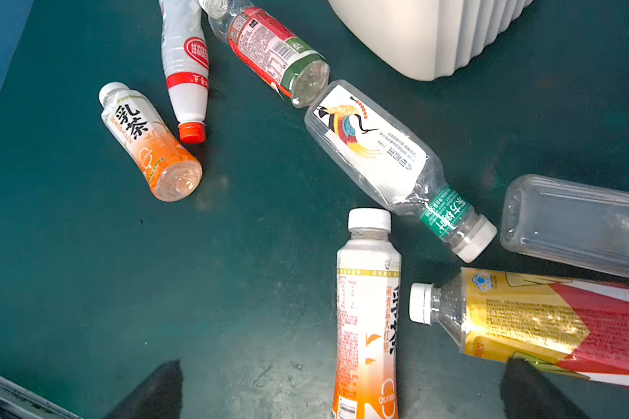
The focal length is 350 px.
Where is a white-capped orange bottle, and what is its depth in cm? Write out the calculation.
Pixel: (366, 418)
Opposite edges: (338, 333), (396, 333)
Span in the image = 396 − 338 = 58 px
True span ≈ 5.0 cm
Depth = focal length × true span ÷ span in the image = 350 × 5.0 ÷ 58 = 30.2 cm
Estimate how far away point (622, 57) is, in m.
0.333
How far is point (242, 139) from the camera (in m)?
0.439
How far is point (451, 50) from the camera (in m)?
0.310
